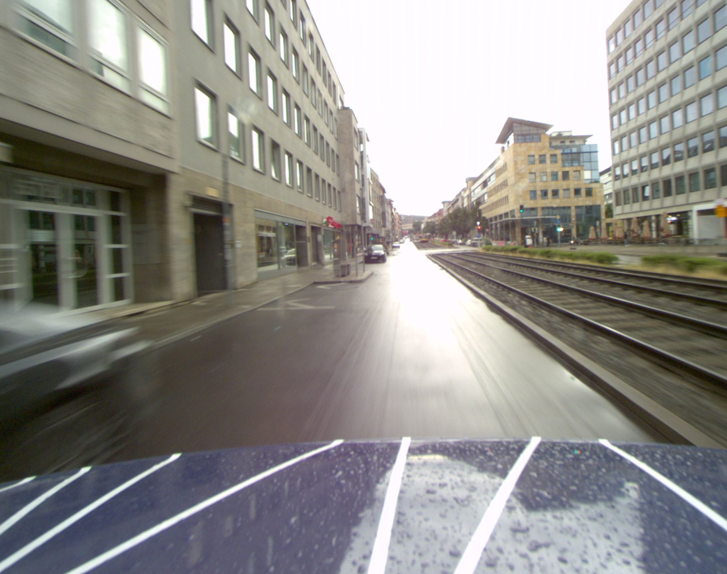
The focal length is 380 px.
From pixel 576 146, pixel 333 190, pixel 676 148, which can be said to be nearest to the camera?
pixel 333 190

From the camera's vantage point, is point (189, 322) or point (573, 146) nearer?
point (189, 322)

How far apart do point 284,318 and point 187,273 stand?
3.80 metres

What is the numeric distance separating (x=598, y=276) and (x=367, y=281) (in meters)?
9.32

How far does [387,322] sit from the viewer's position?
8.15 meters

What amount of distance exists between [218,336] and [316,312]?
106 inches

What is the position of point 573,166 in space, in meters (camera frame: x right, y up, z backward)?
(39.34, 22.31, -65.60)

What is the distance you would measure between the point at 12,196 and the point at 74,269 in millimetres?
1807

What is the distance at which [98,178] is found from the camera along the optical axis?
28.5 feet

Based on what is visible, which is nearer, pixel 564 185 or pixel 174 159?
pixel 174 159

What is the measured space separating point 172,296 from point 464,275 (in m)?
11.3

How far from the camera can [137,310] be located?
10.2 meters

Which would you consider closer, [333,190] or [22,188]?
[22,188]

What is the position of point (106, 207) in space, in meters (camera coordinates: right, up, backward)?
(-6.26, 2.01, -10.17)

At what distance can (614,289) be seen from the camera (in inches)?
406

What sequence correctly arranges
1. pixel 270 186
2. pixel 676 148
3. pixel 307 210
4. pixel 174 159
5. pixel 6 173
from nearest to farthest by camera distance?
pixel 6 173 → pixel 174 159 → pixel 270 186 → pixel 307 210 → pixel 676 148

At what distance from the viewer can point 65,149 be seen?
23.9 ft

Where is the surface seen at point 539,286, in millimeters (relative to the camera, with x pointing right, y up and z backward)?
(5920, 17, -12293)

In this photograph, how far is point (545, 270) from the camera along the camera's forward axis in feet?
59.0

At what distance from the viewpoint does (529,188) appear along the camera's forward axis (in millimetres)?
67110

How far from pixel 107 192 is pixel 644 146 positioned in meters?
49.6

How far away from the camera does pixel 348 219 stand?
3663 cm

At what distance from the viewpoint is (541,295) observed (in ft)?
35.5
